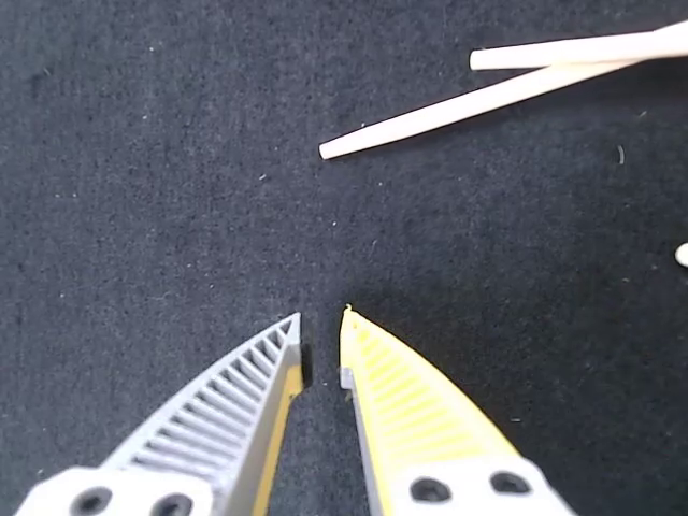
* **greater camera distance (the spot at (79, 377), the spot at (574, 258)):** The spot at (79, 377)
* **greater camera distance (the spot at (267, 352), the spot at (199, 172)):** The spot at (199, 172)
* **greater camera distance (the spot at (87, 165), the spot at (534, 132)):** The spot at (87, 165)
* **dist the spot at (534, 132) to the spot at (87, 165):** 13 cm
* **Euclidean distance the spot at (267, 352) to the spot at (574, 258):** 8 cm
* **3D dist the spot at (199, 172) to the spot at (79, 377):** 7 cm
* **range to the spot at (240, 341):** 14 cm
